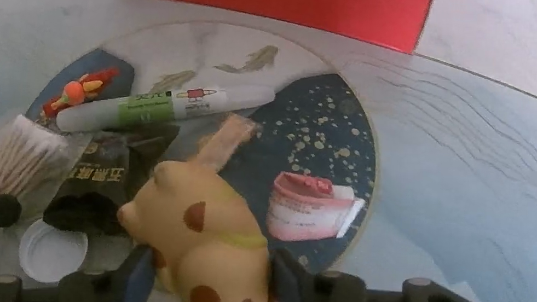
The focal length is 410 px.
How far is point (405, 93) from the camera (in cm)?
27.2
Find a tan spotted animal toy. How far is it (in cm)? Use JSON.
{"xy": [206, 239], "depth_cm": 13.1}
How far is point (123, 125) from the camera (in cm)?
25.1
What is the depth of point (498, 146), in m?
0.240
